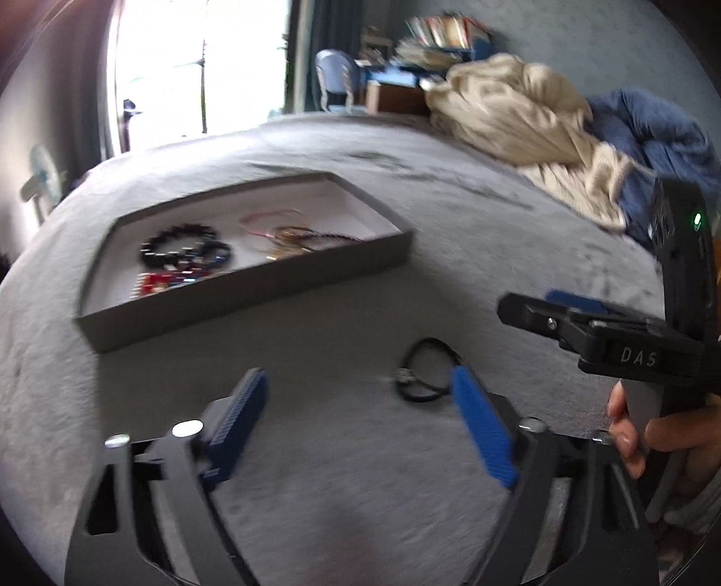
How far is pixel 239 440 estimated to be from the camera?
2.82 inches

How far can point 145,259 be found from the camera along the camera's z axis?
0.207m

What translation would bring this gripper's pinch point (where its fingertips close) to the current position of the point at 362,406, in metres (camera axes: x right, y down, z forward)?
(0.001, 0.024, 0.012)

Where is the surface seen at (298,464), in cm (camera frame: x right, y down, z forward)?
(-3.0, 7.9, 11.3)

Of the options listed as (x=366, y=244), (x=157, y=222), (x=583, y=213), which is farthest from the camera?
(x=583, y=213)

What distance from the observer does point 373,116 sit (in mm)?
971

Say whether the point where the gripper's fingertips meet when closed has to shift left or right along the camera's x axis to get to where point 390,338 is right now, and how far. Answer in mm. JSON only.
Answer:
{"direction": "right", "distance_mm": 20}

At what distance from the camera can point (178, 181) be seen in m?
0.399

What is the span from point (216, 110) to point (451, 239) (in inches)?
107.10

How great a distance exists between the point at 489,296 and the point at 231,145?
720 mm

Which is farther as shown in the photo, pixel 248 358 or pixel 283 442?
pixel 248 358

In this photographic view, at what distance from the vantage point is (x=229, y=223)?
28.4 cm

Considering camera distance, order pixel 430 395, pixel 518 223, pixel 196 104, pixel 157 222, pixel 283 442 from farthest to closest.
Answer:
pixel 196 104 > pixel 518 223 > pixel 157 222 > pixel 430 395 > pixel 283 442

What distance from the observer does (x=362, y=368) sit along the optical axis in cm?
16.4

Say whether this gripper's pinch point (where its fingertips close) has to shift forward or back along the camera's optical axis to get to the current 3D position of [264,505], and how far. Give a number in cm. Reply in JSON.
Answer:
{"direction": "back", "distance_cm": 3.8}

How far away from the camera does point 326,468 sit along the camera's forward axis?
112 mm

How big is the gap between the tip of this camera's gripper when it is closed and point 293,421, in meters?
0.045

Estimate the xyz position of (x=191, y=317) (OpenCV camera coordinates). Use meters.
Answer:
(-0.117, 0.013, 0.166)

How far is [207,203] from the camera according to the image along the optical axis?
286mm

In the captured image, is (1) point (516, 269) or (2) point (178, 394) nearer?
(2) point (178, 394)

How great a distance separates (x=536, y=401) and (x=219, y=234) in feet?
1.062

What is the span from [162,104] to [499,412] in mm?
3103

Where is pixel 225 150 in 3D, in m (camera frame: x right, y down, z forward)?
(-0.338, -0.370, 0.566)

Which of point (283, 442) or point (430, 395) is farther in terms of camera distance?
point (430, 395)

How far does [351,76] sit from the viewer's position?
41.70 inches

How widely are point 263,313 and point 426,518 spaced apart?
0.534 ft

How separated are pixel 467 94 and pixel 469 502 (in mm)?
1237
